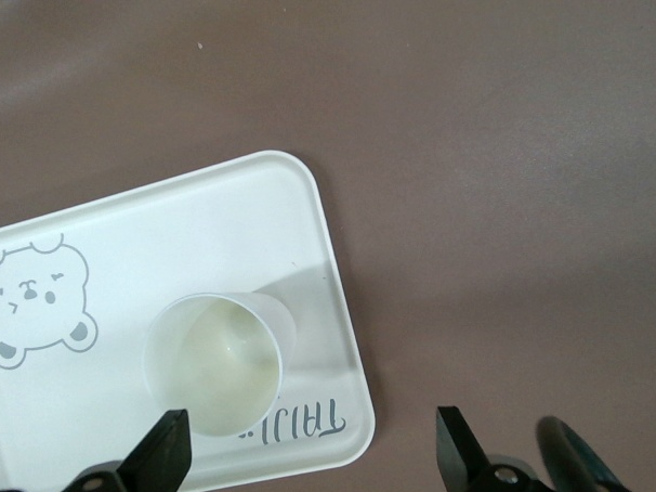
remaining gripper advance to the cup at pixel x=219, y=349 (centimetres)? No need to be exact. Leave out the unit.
14
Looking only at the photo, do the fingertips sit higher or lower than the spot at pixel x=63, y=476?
higher
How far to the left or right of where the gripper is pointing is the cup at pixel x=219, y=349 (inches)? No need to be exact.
3 left
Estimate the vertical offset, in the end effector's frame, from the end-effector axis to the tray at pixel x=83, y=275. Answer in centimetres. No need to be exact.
3 up
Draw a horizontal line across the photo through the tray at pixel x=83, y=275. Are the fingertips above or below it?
below
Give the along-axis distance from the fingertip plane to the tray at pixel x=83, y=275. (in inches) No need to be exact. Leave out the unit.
6
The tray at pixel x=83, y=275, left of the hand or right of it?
left
